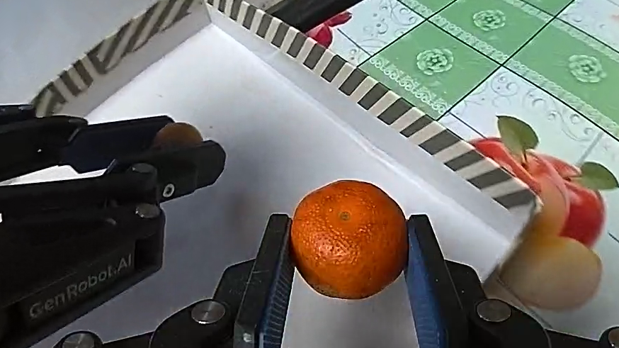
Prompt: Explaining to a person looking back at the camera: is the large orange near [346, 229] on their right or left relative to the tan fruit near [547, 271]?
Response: right

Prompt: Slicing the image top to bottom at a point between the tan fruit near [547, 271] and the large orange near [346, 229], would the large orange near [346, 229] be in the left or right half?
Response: left

